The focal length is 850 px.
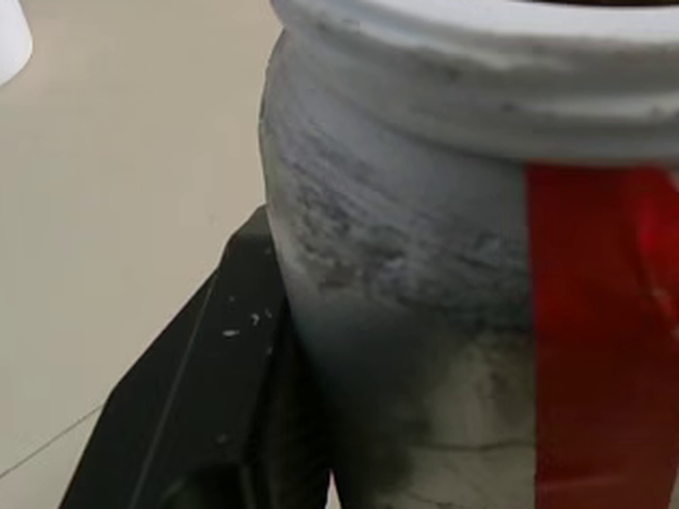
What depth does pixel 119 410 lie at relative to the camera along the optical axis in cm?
6.6

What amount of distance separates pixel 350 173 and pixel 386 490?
0.028 metres

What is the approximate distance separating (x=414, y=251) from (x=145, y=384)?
2.5 cm

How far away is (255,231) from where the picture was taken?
79 millimetres

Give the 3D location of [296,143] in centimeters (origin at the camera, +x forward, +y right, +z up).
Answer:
(5.9, -0.3, 0.8)

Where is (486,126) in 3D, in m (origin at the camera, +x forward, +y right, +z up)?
(0.050, 0.009, 0.008)

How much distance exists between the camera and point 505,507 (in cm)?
6.3

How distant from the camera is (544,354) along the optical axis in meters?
0.054

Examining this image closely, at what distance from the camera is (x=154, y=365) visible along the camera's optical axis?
0.069 meters

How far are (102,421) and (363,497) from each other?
0.022 metres

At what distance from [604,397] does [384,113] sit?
0.024 metres

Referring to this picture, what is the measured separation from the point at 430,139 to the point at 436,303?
0.011m

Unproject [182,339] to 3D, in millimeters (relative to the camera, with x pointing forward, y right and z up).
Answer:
(70, -12, -6)

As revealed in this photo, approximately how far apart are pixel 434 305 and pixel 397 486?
2.0 cm

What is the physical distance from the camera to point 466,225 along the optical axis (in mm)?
53

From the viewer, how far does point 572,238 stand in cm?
5.1

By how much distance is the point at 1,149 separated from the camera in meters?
0.355

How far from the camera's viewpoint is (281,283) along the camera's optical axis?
0.239 feet
